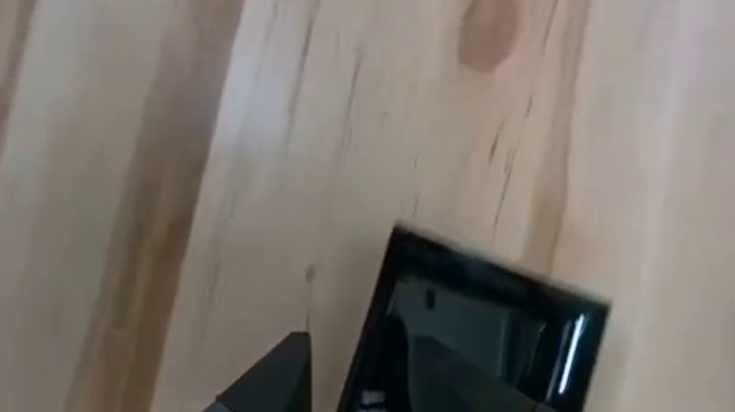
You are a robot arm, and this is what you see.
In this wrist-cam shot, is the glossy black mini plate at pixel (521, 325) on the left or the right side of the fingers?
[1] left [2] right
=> [2] right
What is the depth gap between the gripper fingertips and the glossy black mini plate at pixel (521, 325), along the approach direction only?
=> 2.6 cm.
